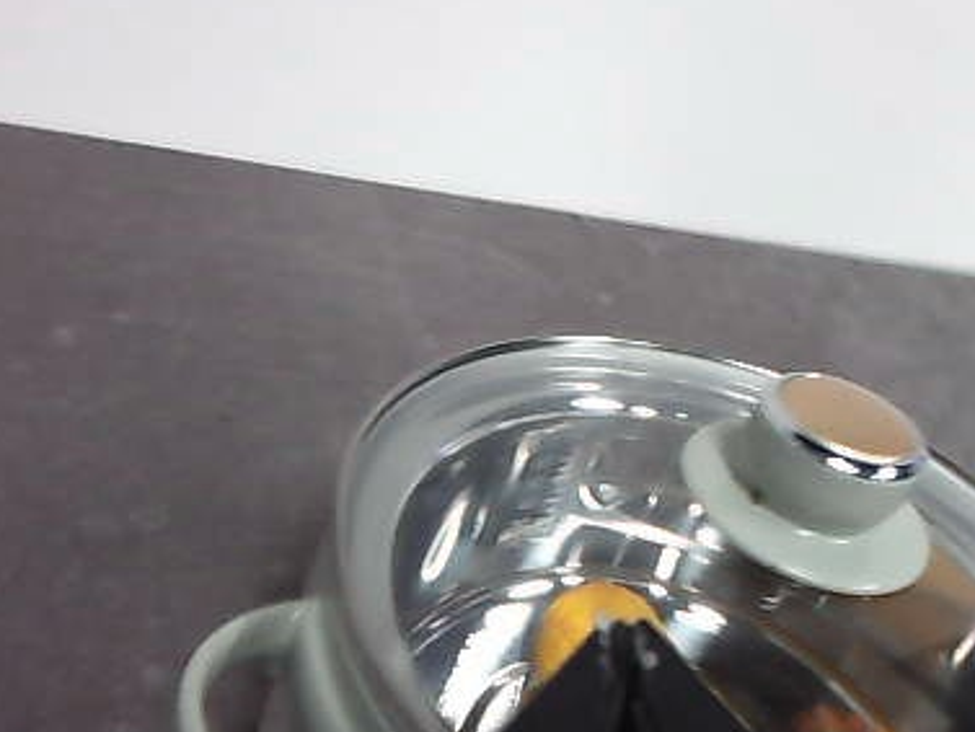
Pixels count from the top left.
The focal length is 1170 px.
Sideways move to line up with the lid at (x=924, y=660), please. Use a full sentence.
The side-to-side move that centers the gripper on the lid is 0.100 m to the right.

gripper pushed 0.4 m where it points... still short of the lid? (yes/no)
No

